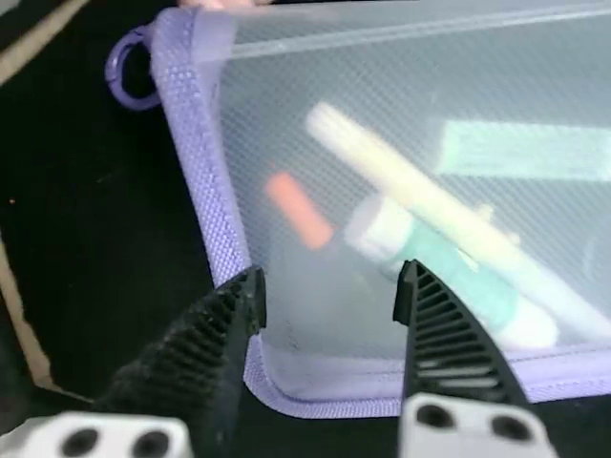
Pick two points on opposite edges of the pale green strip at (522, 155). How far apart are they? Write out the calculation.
Actual size ≈ 1.8 cm
Edges: (522, 178), (524, 123)
Size in pixels = √((524 - 522)² + (178 - 123)²) = 55 px
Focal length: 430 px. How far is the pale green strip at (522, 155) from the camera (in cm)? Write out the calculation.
Distance = focal length · actual size / size in pixels = 430 · 1.8 / 55 = 14.1 cm
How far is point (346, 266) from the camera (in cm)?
15.4
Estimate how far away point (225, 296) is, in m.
0.115
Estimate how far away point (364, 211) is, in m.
0.147
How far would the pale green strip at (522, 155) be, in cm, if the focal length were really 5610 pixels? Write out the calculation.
Distance = focal length · actual size / size in pixels = 5610 · 1.8 / 55 = 183.6 cm
